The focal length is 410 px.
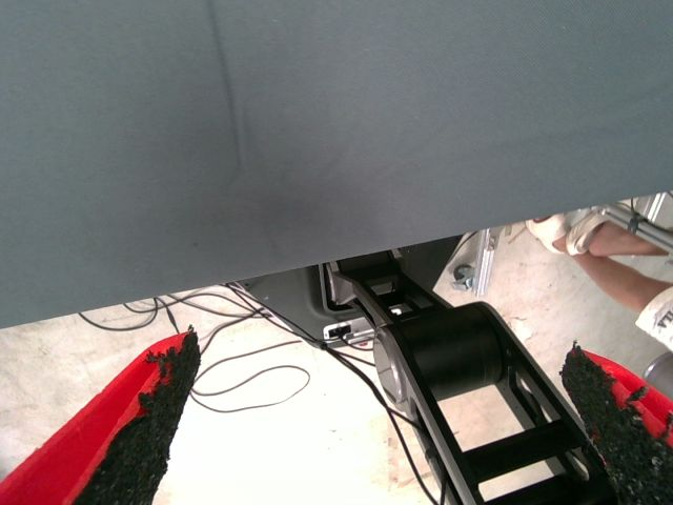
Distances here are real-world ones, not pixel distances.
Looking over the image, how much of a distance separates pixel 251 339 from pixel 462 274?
0.796 metres

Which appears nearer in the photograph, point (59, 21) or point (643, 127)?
point (59, 21)

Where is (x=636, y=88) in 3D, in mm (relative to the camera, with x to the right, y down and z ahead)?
(194, -112, 269)

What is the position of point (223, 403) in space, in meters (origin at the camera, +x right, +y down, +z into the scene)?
(-0.466, 0.565, 1.589)

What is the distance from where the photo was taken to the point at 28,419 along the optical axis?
1352 millimetres

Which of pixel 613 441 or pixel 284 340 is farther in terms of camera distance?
pixel 284 340

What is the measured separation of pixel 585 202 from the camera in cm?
30.7

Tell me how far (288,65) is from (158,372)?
16.8 centimetres

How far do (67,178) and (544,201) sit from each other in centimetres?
29.5

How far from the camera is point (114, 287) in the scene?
0.759 feet

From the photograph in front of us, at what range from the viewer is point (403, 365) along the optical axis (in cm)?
53.6

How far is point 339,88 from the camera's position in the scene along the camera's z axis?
213 millimetres

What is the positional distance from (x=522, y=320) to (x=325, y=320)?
1.163m

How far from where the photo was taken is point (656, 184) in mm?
321

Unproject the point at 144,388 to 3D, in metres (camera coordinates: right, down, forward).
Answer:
(-0.036, 0.024, 0.074)

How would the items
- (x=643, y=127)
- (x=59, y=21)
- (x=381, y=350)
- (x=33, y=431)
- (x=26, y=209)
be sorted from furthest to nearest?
(x=33, y=431)
(x=381, y=350)
(x=643, y=127)
(x=26, y=209)
(x=59, y=21)

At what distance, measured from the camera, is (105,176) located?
0.201 m

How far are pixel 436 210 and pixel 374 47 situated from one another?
4.27 inches

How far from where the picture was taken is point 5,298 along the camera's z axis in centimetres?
21.8

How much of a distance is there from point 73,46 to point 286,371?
60.11 inches

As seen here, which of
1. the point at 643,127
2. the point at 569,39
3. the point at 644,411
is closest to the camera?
the point at 644,411

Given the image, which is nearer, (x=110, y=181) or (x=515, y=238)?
(x=110, y=181)

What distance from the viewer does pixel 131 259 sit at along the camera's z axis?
226 millimetres
